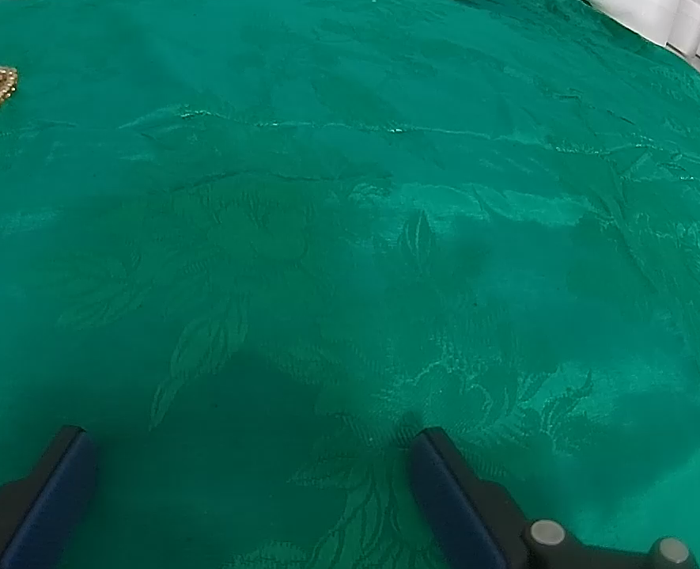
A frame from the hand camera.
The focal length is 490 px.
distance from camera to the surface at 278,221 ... 16.5 centimeters
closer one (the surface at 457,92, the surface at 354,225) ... the surface at 354,225
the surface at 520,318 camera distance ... 15.3 centimeters
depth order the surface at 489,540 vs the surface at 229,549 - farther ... the surface at 229,549
